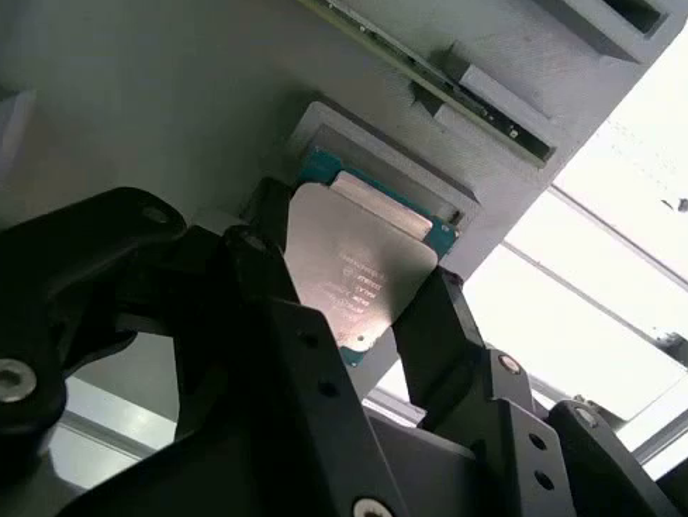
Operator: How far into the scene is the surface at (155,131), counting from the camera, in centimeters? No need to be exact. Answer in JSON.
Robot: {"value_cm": 16}
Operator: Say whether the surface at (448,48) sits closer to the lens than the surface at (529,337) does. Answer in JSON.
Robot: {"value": true}
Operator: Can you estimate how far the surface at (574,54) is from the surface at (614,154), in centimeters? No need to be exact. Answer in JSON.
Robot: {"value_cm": 4}
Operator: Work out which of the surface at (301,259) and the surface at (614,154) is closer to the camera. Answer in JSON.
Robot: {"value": "surface at (301,259)"}
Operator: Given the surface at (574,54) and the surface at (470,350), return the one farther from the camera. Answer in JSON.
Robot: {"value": "surface at (574,54)"}
